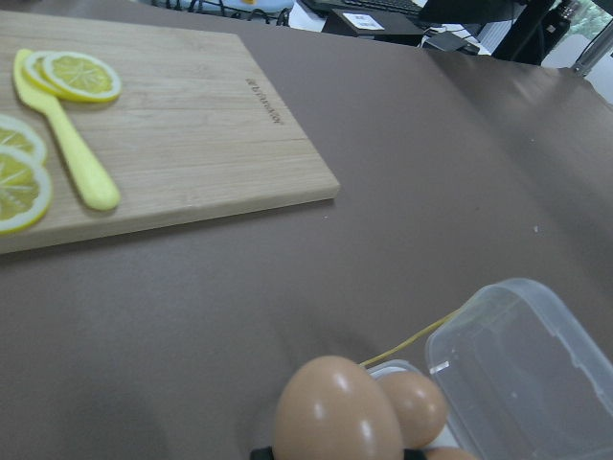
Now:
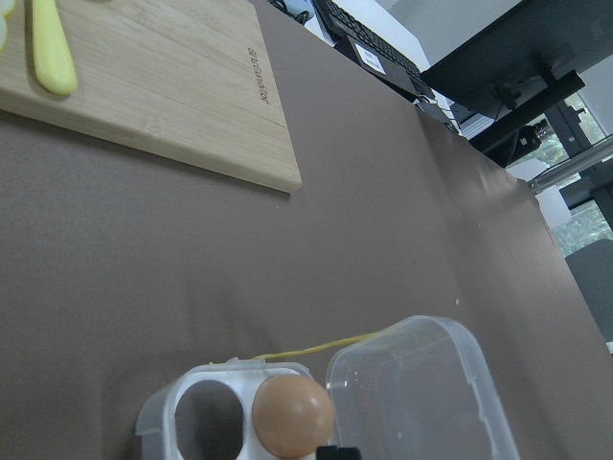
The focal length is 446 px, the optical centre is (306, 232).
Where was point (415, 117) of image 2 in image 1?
[428, 60]
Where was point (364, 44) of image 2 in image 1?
[352, 8]
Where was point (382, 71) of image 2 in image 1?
[379, 27]
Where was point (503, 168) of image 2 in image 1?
[539, 65]
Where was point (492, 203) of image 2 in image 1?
[540, 109]
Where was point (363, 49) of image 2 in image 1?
[353, 14]
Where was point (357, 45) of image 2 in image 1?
[346, 14]
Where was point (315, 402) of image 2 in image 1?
[421, 392]
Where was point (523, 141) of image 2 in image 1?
[550, 28]
